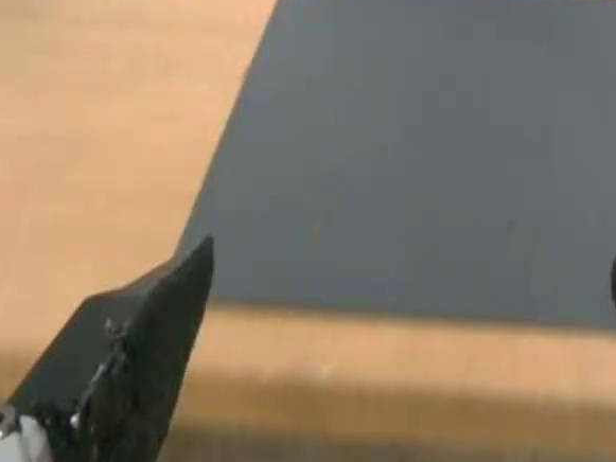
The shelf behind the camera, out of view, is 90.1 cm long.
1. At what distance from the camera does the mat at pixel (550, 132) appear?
30.3 cm
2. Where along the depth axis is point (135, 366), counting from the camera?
9.5 cm
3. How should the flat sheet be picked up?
Lift it gently by one edge or corner so that it doesn't bend or slide.
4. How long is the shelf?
The shelf is 90.1 cm long.
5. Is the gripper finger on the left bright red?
No, it's black.
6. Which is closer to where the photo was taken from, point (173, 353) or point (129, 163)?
point (173, 353)
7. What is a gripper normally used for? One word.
Grasping
